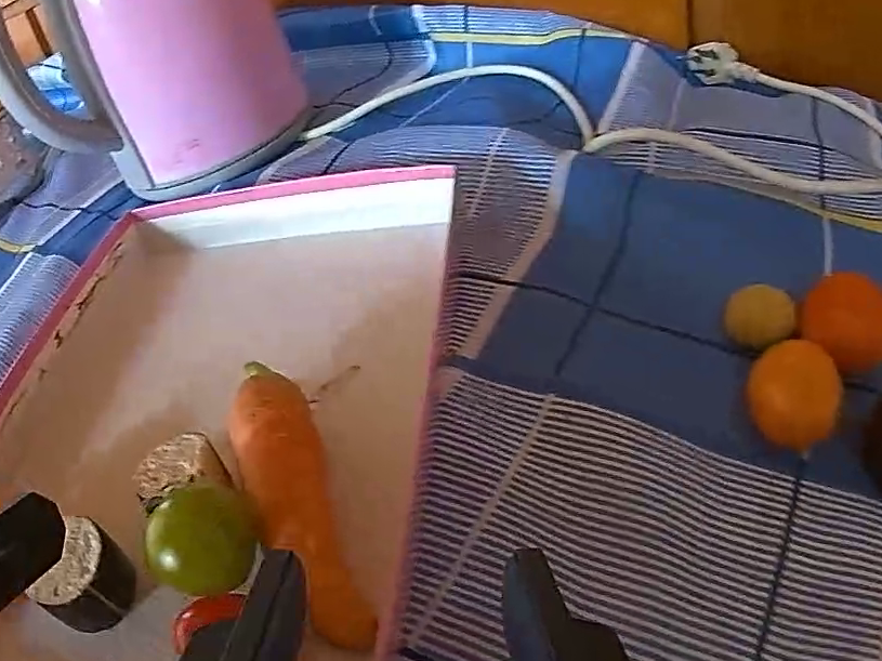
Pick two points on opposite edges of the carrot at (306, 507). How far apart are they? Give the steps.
Real size ≈ 2.2 cm
Opposite edges: (260, 522), (332, 500)
Size in the image = sqrt((332 - 260)^2 + (522 - 500)^2) = 75 px
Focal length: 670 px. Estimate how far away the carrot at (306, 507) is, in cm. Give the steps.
Depth = focal length * real size / size in the image = 670 * 2.2 / 75 = 19.7 cm
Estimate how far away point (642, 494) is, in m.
0.196
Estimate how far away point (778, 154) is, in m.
0.285
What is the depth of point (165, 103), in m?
0.353
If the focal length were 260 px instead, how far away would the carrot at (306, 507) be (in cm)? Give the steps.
Depth = focal length * real size / size in the image = 260 * 2.2 / 75 = 7.6 cm
